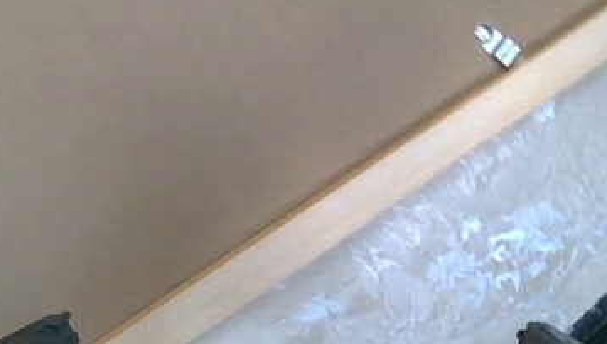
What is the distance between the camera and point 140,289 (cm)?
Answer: The distance from the camera to point 140,289 comes out to 23.8 centimeters.
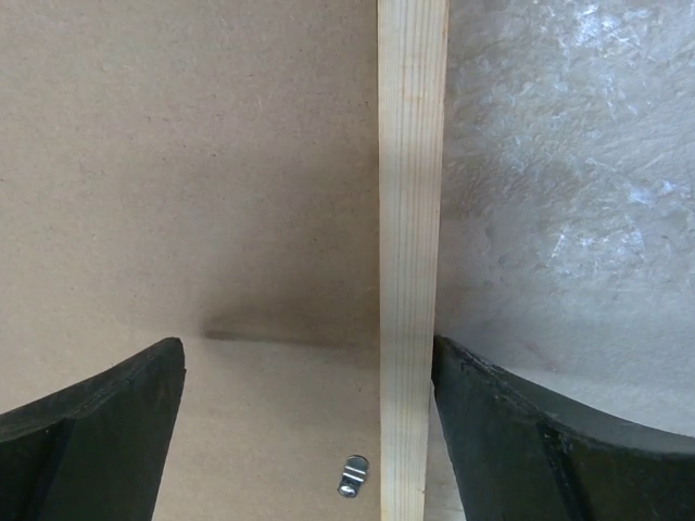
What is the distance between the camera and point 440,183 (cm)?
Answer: The distance from the camera to point 440,183 comes out to 12.1 centimeters.
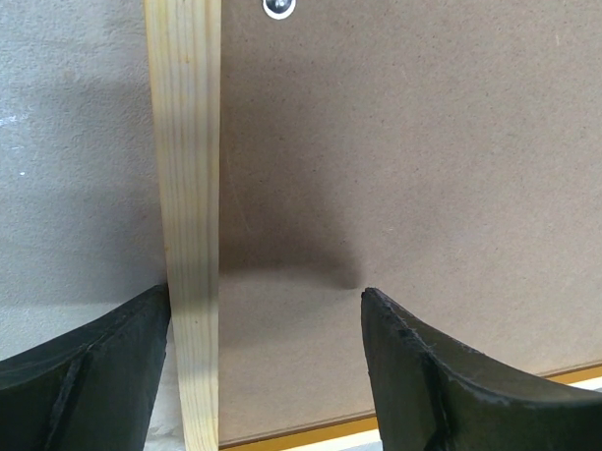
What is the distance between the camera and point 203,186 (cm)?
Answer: The distance from the camera to point 203,186 comes out to 11.3 centimeters.
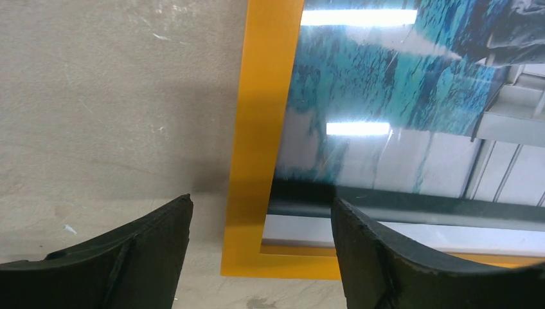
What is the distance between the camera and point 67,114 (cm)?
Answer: The distance from the camera to point 67,114 comes out to 12.8 centimeters.
